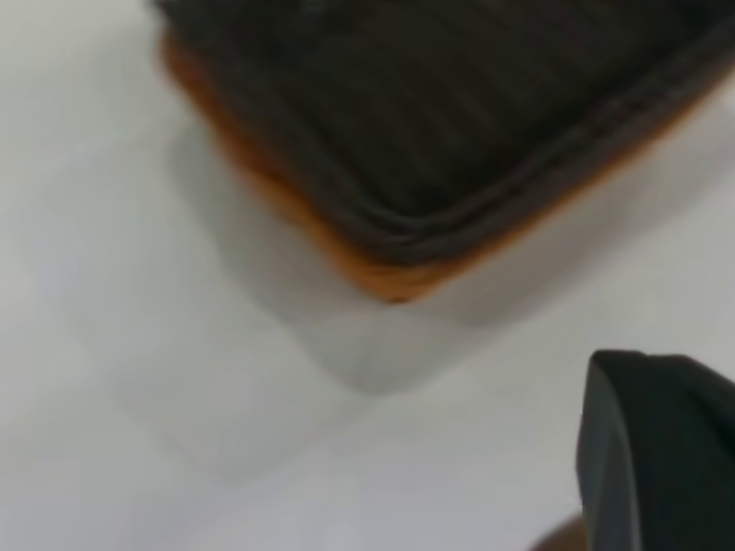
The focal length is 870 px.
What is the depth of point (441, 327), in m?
0.453
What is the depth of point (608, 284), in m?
0.470
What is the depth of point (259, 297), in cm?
45.8
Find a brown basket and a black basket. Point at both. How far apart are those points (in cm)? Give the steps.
Brown basket: at (280, 187), depth ≈ 36.5 cm
Black basket: at (467, 37), depth ≈ 48.1 cm
Offset in the image plane ≈ 13.1 cm
Depth offset = 48.1 - 36.5 = 11.6 cm
Total distance = sqrt(offset in the image plane^2 + depth offset^2) = sqrt(13.1^2 + 11.6^2) = 17.5 cm
